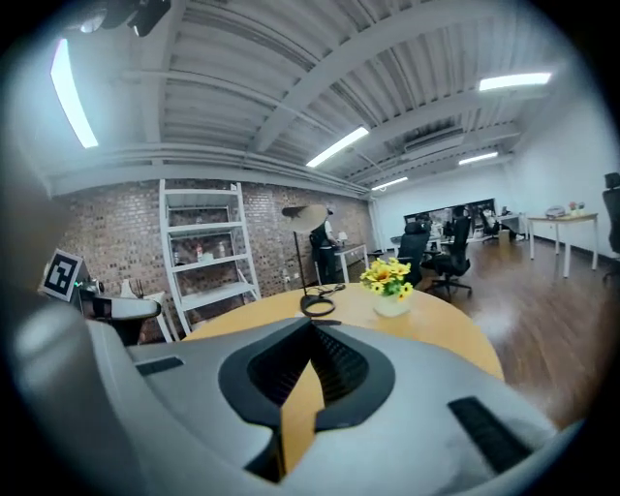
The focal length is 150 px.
[request] What's the extra depth of point (341,248) beyond point (294,128), in feet?
[reply] 3.4
[request] What's the camera depth reading for point (258,169), in feet?
[reply] 8.5
[request] closest to cam between point (303,241) and point (234,242)?
[reply] point (234,242)
[request] Quick check: how far is point (361,158) from point (234,242), in feet?
[reply] 11.5
[request] Would you say point (214,255) or point (361,158) is farther from the camera?
[reply] point (361,158)
[request] If you stretched a string from point (214,255) straight to point (294,128), how long would it be, in feet?
[reply] 7.9
[request] How far from point (341,248) is point (303,241), in feet?
[reply] 2.7
